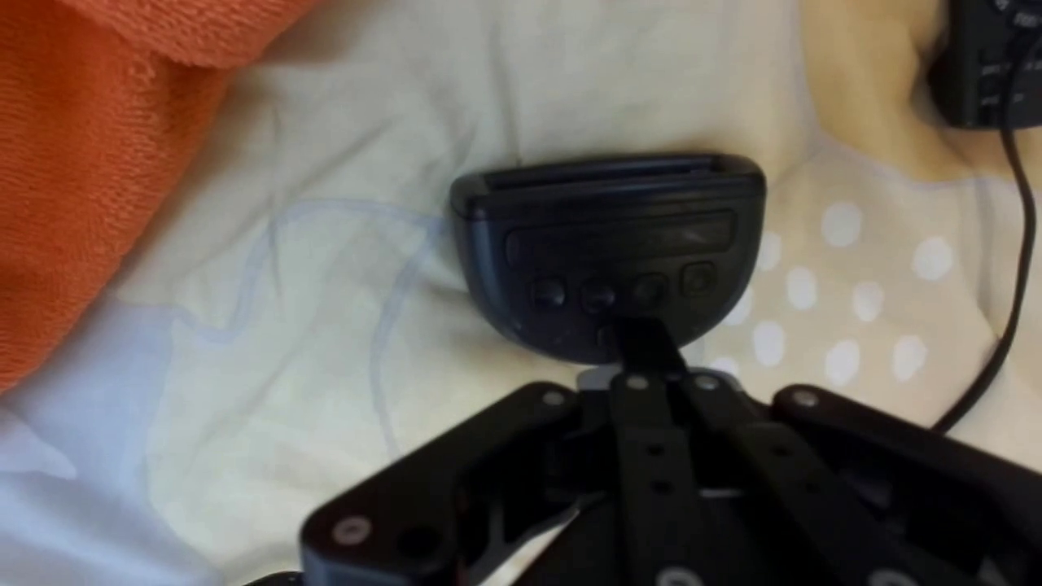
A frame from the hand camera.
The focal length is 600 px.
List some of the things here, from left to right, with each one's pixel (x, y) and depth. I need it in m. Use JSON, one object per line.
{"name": "orange towel", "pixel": [105, 105], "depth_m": 0.148}
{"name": "black electronic device", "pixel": [549, 255], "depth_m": 0.178}
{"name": "black electronic device", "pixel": [985, 39], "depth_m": 0.198}

